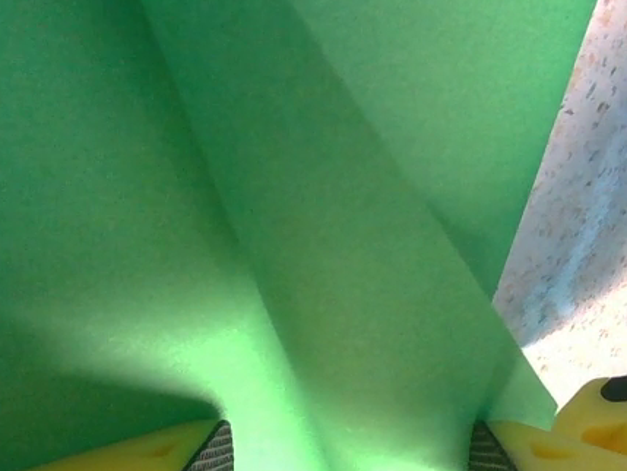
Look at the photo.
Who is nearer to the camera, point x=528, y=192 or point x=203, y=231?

point x=203, y=231

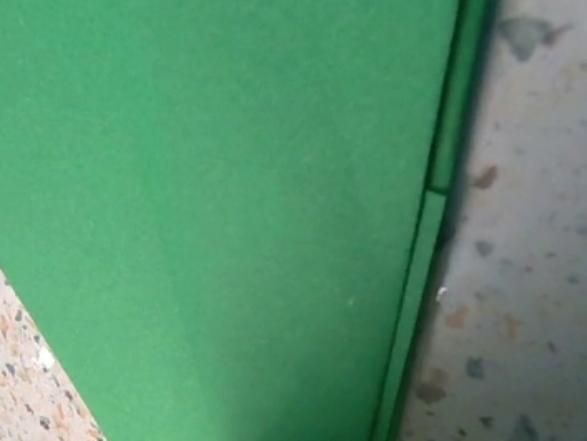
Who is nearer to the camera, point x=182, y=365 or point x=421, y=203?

point x=421, y=203

